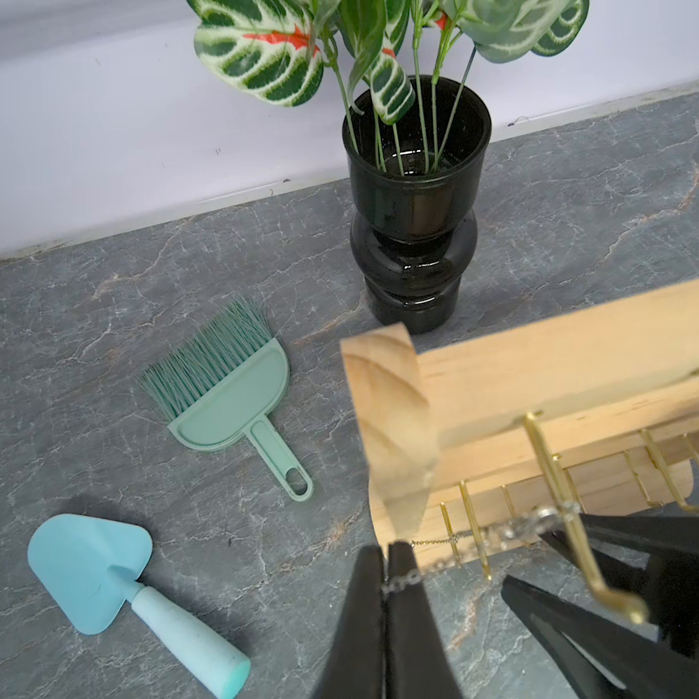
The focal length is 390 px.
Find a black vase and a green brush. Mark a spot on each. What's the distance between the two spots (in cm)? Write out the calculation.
Black vase: pixel (414, 229), depth ≈ 26.1 cm
Green brush: pixel (216, 384), depth ≈ 36.9 cm
Gap in the image plane ≈ 20.5 cm
Depth gap = 36.9 − 26.1 = 10.8 cm
Distance = √(gap in the image plane² + depth gap²) = √(20.5² + 10.8²) = 23.2 cm
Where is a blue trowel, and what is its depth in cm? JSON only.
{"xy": [88, 554], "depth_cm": 31.2}
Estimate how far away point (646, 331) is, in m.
0.081
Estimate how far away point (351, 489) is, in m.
0.330
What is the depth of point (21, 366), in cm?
40.5
